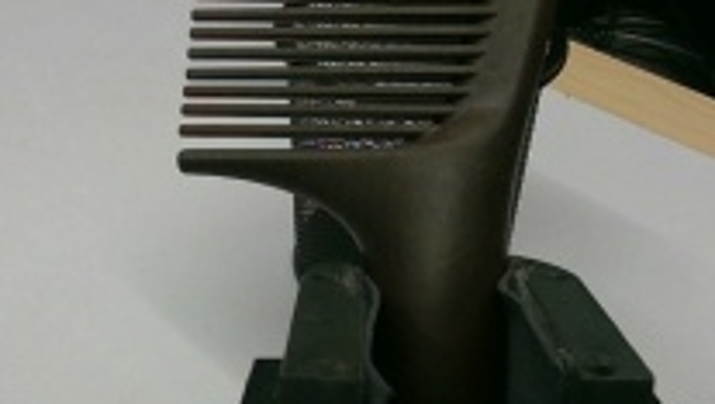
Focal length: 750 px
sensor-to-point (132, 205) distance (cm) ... 32.0
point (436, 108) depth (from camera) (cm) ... 9.9
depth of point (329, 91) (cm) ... 10.3
